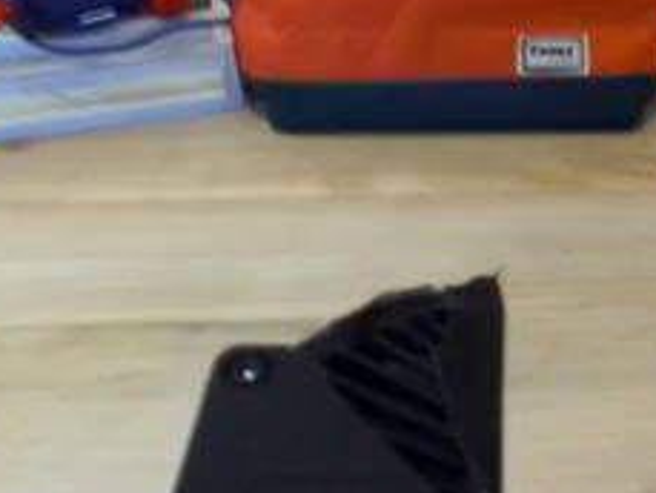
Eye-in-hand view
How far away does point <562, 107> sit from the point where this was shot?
In camera coordinates, point <562, 107> has a depth of 54.4 cm.
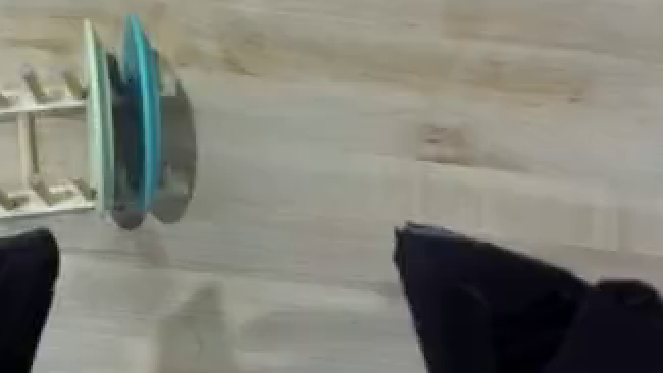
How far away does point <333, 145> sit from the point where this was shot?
In camera coordinates, point <333, 145> has a depth of 50.9 cm.
